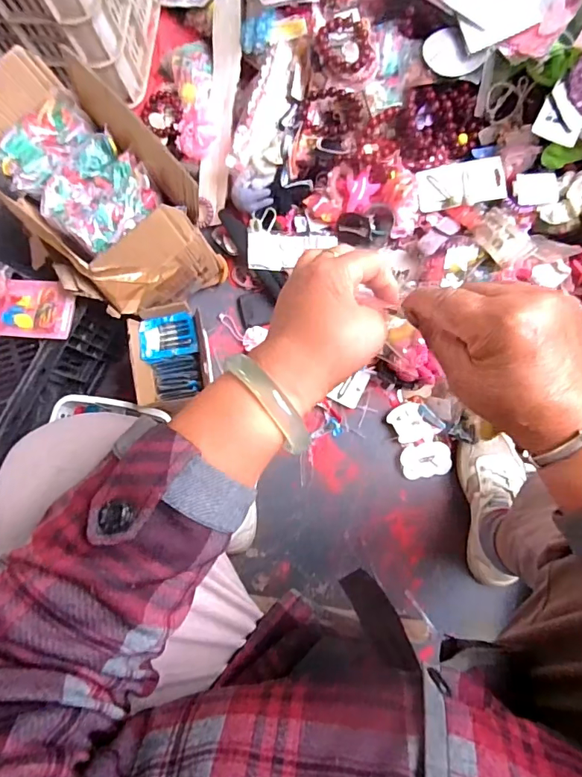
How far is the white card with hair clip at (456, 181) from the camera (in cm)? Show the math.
Edges: (416, 192), (505, 177)
Real size ~ 14.0 cm
Size in the image = sqrt((505 - 416)**2 + (192 - 177)**2) = 90 px
Focal length ~ 470 px
Distance from the camera = focal length * real size / size in the image = 470 * 14.0 / 90 = 73.1 cm
